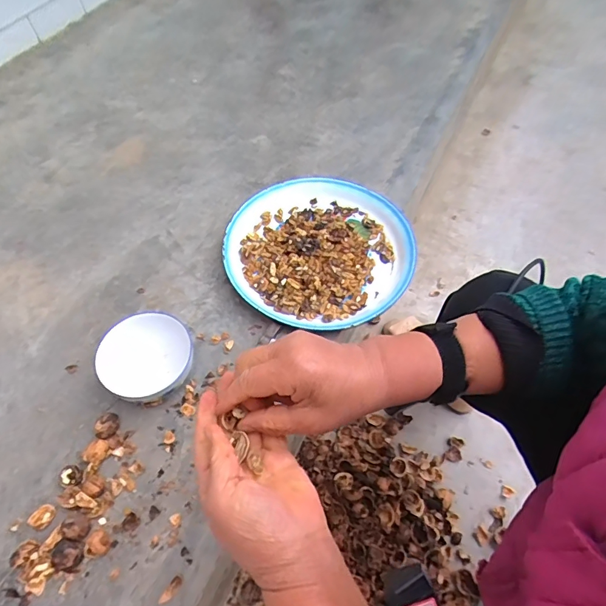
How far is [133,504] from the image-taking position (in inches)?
23.31

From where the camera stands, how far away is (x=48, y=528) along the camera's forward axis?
0.580m

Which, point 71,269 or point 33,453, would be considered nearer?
point 33,453

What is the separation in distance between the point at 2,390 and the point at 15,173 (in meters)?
0.572

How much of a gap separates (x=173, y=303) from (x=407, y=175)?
0.581 meters

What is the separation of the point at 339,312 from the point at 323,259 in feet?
0.341

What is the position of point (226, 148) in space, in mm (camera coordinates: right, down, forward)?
(-181, -363, 1007)

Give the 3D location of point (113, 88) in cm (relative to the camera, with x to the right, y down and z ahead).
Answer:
(-53.5, -60.3, 120.7)

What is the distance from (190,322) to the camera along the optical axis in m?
0.748

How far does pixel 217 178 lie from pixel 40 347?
493mm

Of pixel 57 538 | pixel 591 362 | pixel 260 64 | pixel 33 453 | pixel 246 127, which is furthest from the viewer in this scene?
pixel 260 64

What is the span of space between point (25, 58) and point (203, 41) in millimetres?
547

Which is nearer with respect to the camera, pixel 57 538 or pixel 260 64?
pixel 57 538

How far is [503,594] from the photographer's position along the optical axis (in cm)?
33.2

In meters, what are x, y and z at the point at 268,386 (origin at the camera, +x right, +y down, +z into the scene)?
(-0.026, 0.062, 0.320)

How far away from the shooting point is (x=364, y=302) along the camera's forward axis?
763 mm

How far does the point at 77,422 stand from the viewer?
65.6 cm

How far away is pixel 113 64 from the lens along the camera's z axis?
1297mm

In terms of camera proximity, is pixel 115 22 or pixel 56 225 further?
pixel 115 22

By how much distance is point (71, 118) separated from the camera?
1097 millimetres

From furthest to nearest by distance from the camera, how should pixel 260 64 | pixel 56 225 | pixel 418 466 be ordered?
pixel 260 64 → pixel 56 225 → pixel 418 466

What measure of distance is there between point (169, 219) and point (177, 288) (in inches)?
6.88

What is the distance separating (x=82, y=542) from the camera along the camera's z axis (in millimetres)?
553
